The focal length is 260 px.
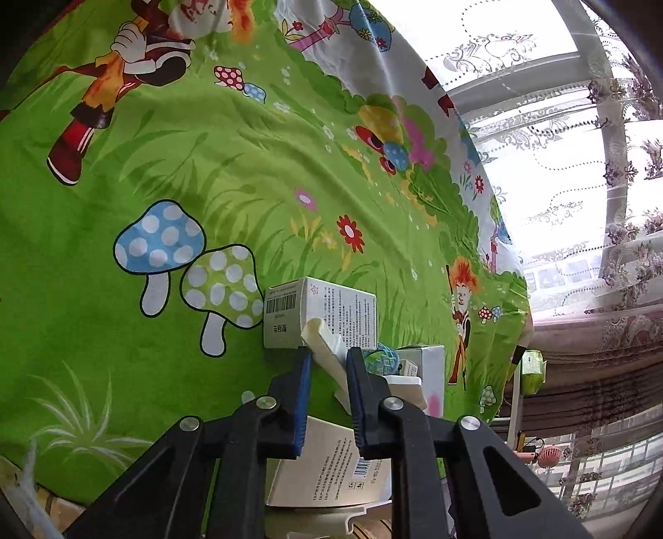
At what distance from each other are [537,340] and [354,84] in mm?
1127

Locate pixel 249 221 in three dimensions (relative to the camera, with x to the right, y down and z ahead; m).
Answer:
(-0.052, -0.044, 0.162)

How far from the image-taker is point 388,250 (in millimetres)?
290

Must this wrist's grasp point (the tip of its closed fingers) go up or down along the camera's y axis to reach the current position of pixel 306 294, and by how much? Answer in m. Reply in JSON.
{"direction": "up", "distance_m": 0.031}

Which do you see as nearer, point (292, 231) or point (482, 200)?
point (292, 231)

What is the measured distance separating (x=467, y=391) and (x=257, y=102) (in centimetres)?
57.1

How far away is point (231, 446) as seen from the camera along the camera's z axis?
0.188 feet

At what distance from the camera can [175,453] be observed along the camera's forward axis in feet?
0.17

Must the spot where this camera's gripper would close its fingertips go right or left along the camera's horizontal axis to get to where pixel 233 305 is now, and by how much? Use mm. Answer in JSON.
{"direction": "left", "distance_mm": 55}

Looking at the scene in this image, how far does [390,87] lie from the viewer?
11.75 inches

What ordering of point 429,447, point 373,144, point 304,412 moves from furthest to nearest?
point 373,144 → point 304,412 → point 429,447

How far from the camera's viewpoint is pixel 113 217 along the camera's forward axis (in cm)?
9.6

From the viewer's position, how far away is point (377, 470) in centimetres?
13.4

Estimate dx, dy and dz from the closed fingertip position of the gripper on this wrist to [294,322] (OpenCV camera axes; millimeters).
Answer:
(-17, -16, 4)

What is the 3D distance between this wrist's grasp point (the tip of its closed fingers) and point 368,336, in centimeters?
4.7

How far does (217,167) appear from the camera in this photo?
15.1 cm

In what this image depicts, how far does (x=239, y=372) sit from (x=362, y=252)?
0.546 ft

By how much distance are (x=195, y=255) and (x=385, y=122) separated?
339mm

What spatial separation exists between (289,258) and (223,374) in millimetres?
93

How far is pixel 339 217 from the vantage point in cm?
23.8

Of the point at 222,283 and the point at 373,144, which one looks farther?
the point at 373,144

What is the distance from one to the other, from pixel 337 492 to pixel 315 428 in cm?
4.9

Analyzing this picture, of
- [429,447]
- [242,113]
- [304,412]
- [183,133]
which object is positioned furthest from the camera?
[242,113]

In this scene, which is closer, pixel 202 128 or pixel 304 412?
pixel 304 412

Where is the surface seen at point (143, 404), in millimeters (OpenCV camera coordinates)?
(-93, 59, 94)

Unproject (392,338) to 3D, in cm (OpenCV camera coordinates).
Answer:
(6.9, 5.5, 26.1)

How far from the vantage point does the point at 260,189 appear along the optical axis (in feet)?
0.57
